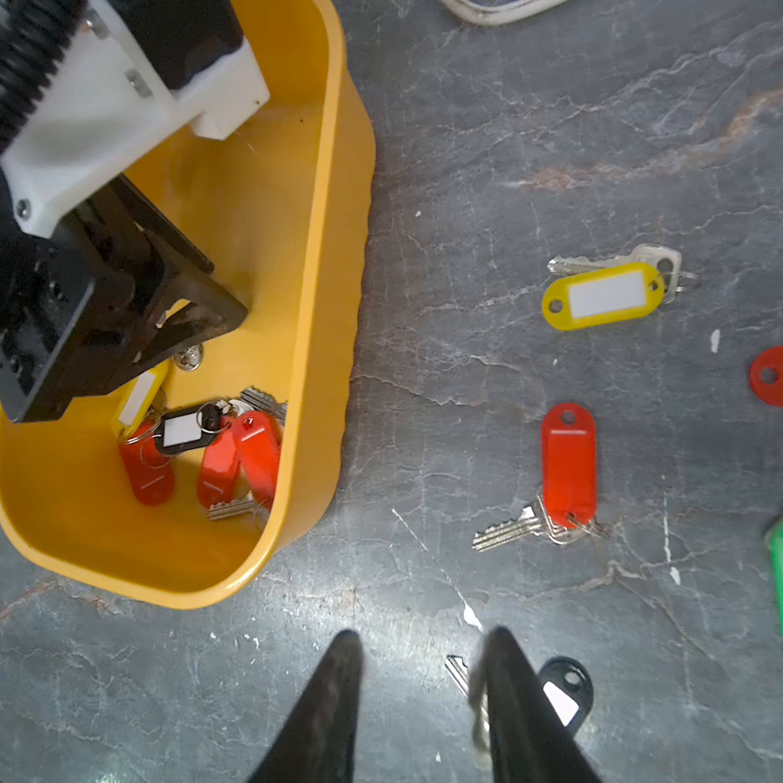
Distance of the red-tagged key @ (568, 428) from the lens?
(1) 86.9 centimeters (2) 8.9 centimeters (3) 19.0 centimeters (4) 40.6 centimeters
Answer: 3
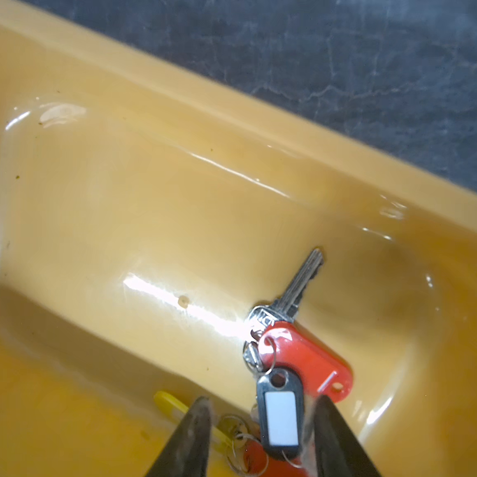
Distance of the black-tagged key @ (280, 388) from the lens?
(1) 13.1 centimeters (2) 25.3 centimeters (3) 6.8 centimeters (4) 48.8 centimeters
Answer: 1
